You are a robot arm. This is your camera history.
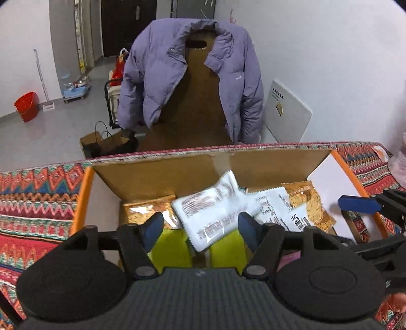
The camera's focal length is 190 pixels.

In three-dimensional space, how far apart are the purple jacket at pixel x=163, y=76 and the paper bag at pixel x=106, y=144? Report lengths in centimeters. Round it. From the purple jacket at pixel x=163, y=76 to the paper bag at pixel x=106, y=144 it is 49cm.
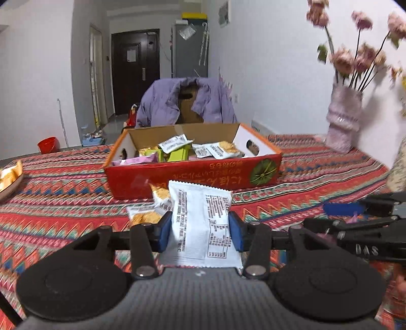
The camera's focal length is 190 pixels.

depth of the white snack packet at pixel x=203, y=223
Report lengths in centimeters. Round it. By my estimate, the white snack packet at pixel x=203, y=223 is 13cm from the camera.
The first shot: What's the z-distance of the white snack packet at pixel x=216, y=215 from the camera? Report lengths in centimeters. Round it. The white snack packet at pixel x=216, y=215 has a depth from the camera of 19cm.
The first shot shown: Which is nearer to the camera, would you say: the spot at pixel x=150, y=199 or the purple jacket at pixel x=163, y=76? Of the spot at pixel x=150, y=199 and the purple jacket at pixel x=163, y=76, the shallower in depth is the spot at pixel x=150, y=199.
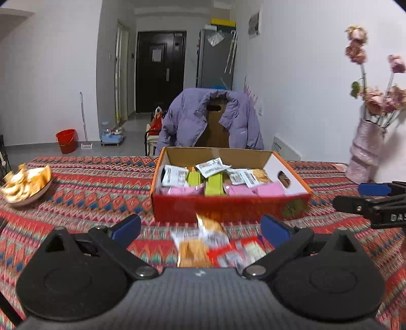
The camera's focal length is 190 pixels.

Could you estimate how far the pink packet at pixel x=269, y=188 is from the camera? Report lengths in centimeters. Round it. Relative to the camera, the pink packet at pixel x=269, y=188 sits at a depth of 40cm.
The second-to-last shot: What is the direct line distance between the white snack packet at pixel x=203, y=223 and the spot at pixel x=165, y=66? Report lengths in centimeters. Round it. The 3D distance between the white snack packet at pixel x=203, y=223 and the spot at pixel x=165, y=66 comes to 469cm.
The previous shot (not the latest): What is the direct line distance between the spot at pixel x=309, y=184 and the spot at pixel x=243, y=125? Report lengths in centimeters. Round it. The distance of the spot at pixel x=309, y=184 from the spot at pixel x=243, y=125 is about 24cm.
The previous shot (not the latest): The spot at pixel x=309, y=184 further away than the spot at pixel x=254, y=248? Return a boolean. true
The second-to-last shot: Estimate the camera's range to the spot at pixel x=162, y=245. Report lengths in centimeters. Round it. Relative to the camera, the spot at pixel x=162, y=245 sits at a depth of 10cm.
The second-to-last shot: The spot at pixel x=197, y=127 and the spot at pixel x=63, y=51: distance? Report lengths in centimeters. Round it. Between the spot at pixel x=197, y=127 and the spot at pixel x=63, y=51, the distance is 261cm.
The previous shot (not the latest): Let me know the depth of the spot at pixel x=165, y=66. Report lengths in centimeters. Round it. The spot at pixel x=165, y=66 is at a depth of 401cm.
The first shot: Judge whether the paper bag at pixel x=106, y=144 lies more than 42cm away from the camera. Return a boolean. true
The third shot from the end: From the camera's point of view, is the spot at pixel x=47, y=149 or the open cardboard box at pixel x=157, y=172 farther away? Of the open cardboard box at pixel x=157, y=172 and the spot at pixel x=47, y=149, the camera is farther from the spot at pixel x=47, y=149.
